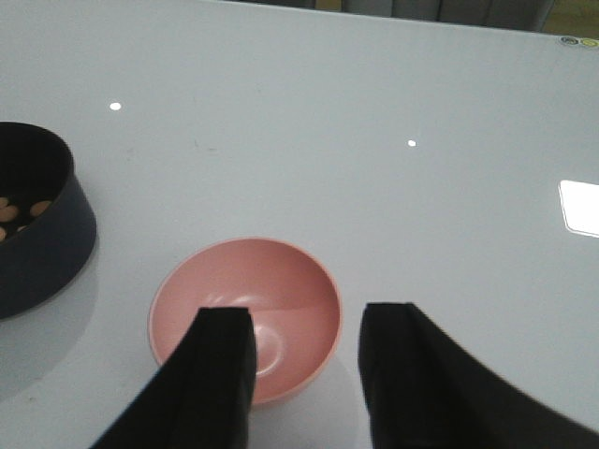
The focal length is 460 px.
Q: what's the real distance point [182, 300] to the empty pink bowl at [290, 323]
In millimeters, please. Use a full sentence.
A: The Euclidean distance from point [182, 300] to the empty pink bowl at [290, 323] measures 84 mm.
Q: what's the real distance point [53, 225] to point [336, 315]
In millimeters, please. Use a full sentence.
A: The Euclidean distance from point [53, 225] to point [336, 315] measures 225 mm.
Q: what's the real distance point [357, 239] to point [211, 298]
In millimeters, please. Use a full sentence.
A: The Euclidean distance from point [357, 239] to point [211, 298] measures 154 mm.
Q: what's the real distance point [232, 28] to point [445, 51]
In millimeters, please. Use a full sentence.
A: The Euclidean distance from point [232, 28] to point [445, 51] measures 336 mm.
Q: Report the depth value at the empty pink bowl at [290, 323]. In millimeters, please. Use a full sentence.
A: The depth of the empty pink bowl at [290, 323] is 359 mm.
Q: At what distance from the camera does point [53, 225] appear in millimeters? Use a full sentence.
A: Point [53, 225] has a depth from the camera of 356 mm.
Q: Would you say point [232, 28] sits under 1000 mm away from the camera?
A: Yes.
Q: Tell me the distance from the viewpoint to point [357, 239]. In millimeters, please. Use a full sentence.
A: Point [357, 239] has a depth from the camera of 441 mm.
